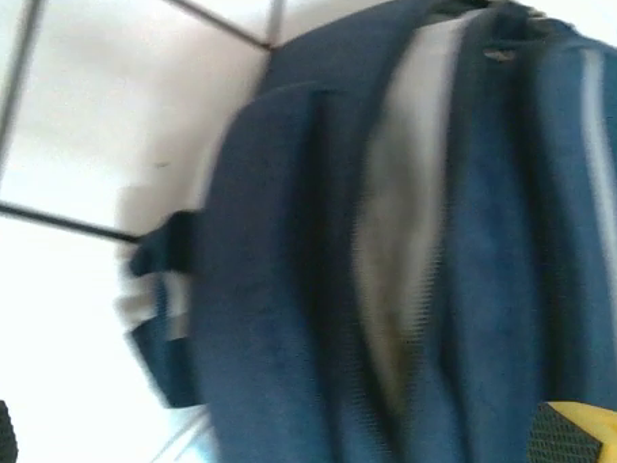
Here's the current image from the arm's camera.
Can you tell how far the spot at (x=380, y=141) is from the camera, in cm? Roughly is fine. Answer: Approximately 19 cm.
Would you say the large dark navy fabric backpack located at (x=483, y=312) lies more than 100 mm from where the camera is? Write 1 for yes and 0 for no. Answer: 1
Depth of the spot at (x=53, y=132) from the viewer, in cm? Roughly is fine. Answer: The camera is 18 cm from the spot at (x=53, y=132).
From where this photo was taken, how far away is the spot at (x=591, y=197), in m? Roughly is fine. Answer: The camera is 0.21 m from the spot at (x=591, y=197).
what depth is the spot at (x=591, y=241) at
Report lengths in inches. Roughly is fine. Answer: The camera is 8 in from the spot at (x=591, y=241).
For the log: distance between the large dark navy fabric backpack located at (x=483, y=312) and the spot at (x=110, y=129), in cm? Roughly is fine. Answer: Around 15 cm, point to point.
